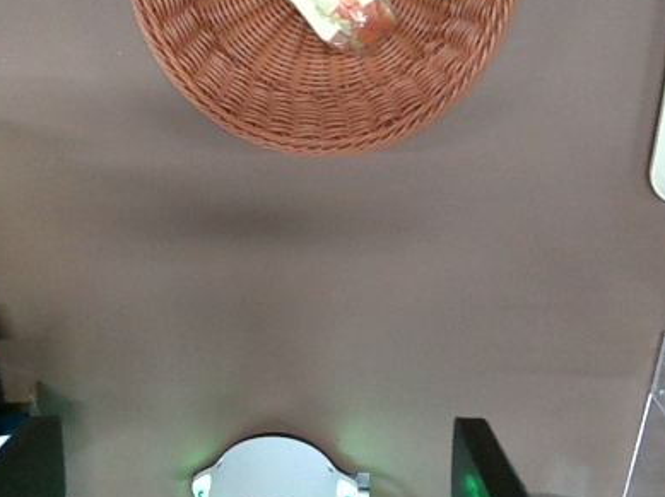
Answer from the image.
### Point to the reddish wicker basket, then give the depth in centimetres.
<204, 53>, 54.7 cm

